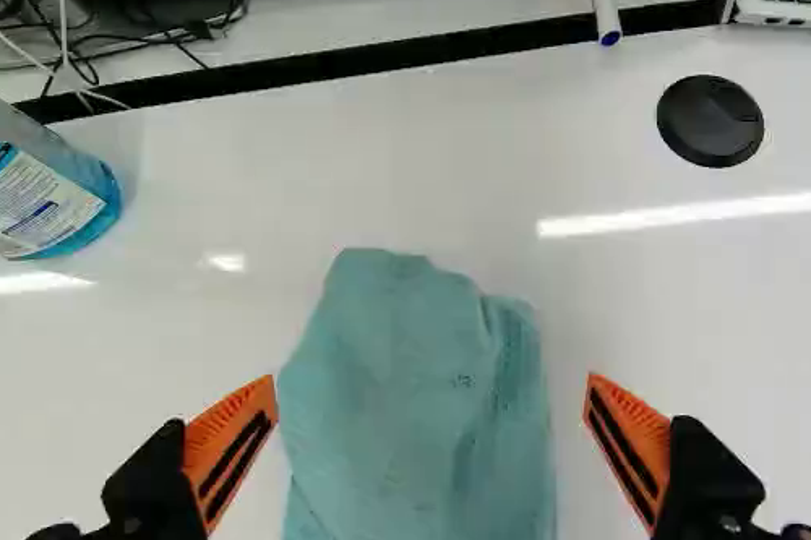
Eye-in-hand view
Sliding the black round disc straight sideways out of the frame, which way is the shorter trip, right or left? right
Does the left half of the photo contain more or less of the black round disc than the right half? less
